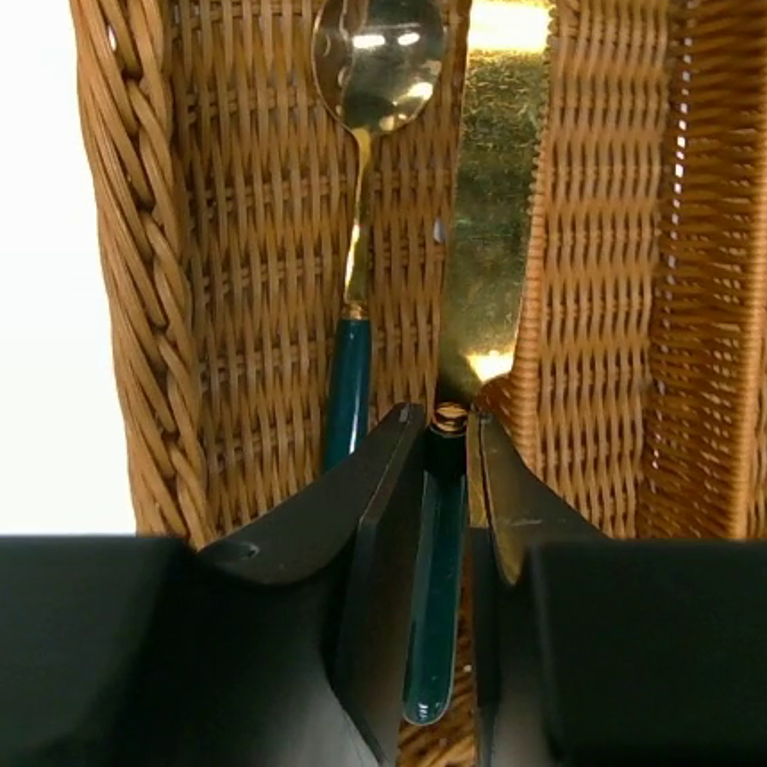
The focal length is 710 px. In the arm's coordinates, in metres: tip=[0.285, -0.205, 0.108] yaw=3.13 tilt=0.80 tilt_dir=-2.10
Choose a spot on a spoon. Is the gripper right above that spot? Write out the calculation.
Spoon: pixel (379, 33)
Where the gripper would land: (439, 422)
Gap right in the image ~ 0.011 m, after correcting for the viewing angle (in raw pixels, the point is left of the landing spot)
Gap up in the image ~ 0.090 m
Image right, in the arm's axes = (cos(yaw), sin(yaw)) = (cos(3.13), sin(3.13)) = (-1.000, 0.012)
Image up, in the arm's axes = (-sin(yaw), cos(yaw)) = (-0.012, -1.000)
Move = gap right * image right + gap up * image up = 0.011 * (-1.000, 0.012) + 0.090 * (-0.012, -1.000) = (-0.012, -0.090) m
New position = tip + move = (0.285, -0.205) + (-0.012, -0.090) = (0.273, -0.295) m
Length of the move = sqrt((-0.012)**2 + (-0.090)**2) = 0.091 m
Lined up (within 0.02 m)? 0.091 >= 0.02, so no
